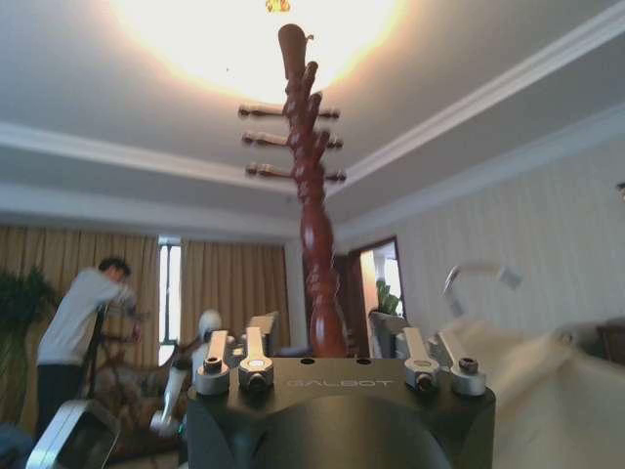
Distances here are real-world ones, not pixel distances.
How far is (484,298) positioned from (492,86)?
78.88 inches

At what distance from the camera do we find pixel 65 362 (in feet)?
8.00

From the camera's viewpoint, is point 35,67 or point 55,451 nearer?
point 55,451

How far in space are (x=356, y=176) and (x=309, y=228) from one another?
3.17 meters

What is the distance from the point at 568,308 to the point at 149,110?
362.5cm

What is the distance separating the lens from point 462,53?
240.0 cm

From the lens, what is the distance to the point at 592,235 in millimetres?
3006

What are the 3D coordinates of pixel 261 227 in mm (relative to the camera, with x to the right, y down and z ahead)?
(-607, -125, 4954)

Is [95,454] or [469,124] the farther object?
[469,124]

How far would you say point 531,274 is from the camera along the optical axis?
3379mm

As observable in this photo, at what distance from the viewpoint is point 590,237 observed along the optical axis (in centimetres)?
301.2

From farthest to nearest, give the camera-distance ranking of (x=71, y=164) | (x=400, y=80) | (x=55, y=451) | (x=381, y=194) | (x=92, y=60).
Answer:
(x=381, y=194)
(x=71, y=164)
(x=400, y=80)
(x=92, y=60)
(x=55, y=451)

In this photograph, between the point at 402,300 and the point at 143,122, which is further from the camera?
the point at 402,300

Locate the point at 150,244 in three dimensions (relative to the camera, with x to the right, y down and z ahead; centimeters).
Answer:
(-198.9, 10.0, 482.1)

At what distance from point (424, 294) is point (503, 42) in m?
2.75

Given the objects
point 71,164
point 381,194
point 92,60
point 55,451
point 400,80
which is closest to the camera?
point 55,451

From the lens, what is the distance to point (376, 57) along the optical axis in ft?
7.80

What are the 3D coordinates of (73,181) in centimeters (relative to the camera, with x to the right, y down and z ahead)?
(-220.3, -52.2, 356.4)

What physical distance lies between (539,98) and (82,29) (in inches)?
115.91

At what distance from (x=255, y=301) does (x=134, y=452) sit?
247.8 centimetres

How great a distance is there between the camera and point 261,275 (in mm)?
5445

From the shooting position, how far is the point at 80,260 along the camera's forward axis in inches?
170.54

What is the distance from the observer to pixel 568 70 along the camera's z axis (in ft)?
8.02
